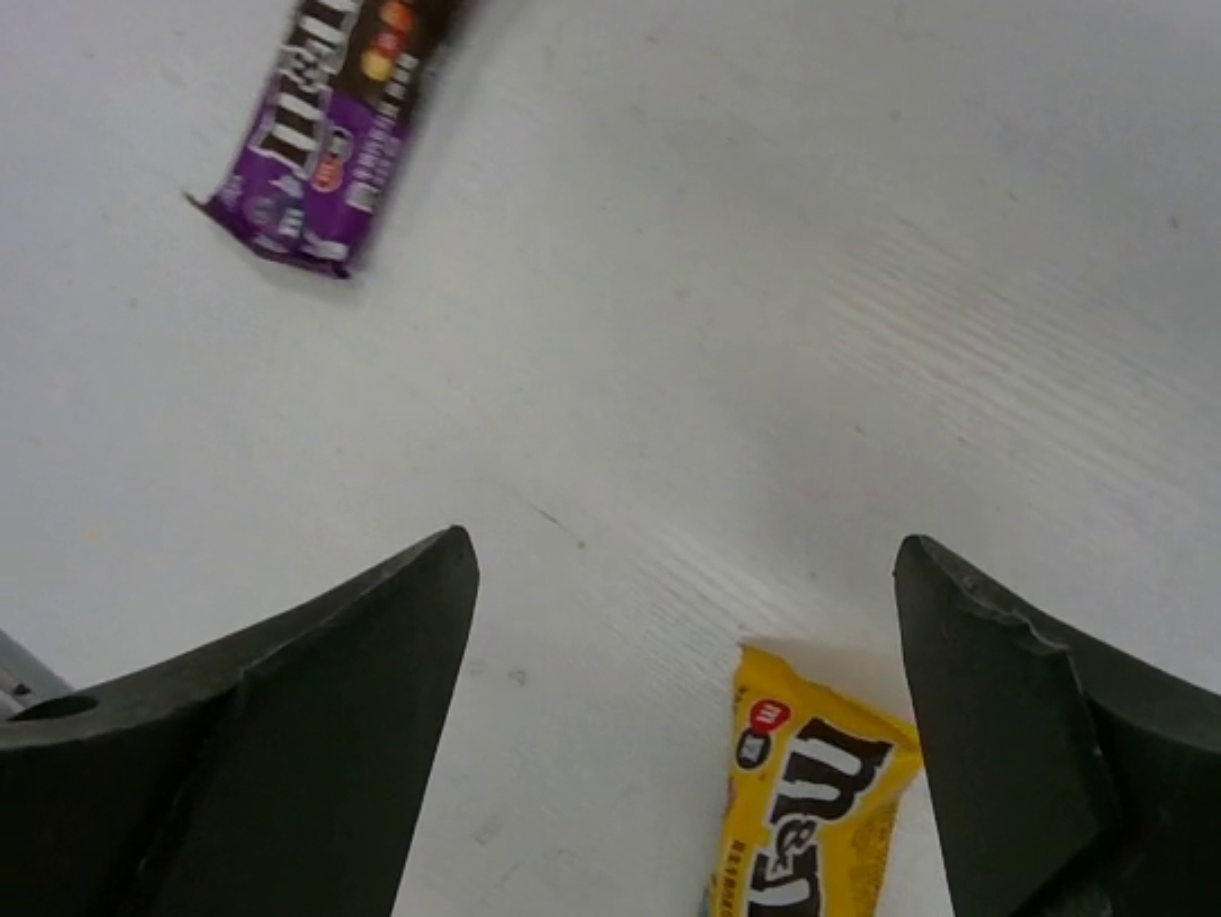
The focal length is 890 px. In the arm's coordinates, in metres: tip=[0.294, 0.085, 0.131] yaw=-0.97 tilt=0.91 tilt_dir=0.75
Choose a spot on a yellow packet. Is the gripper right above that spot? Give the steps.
Yellow packet: at (823, 767)
Where the gripper would land: (776, 515)
Gap right in the picture: about 0.017 m
Gap up in the picture: about -0.066 m
Picture right, in the arm's axes = (cos(yaw), sin(yaw)) = (cos(-0.97), sin(-0.97)) = (0.565, -0.825)
Picture up, in the arm's axes = (-sin(yaw), cos(yaw)) = (0.825, 0.565)
Move = gap right * picture right + gap up * picture up = 0.017 * (0.565, -0.825) + (-0.066) * (0.825, 0.565) = (-0.045, -0.051) m
Target = tip + move = (0.294, 0.085) + (-0.045, -0.051) = (0.249, 0.034) m
Length of the move = sqrt((-0.045)^2 + (-0.051)^2) = 0.068 m
Lined up (within 0.02 m)? 0.068 >= 0.02, so no
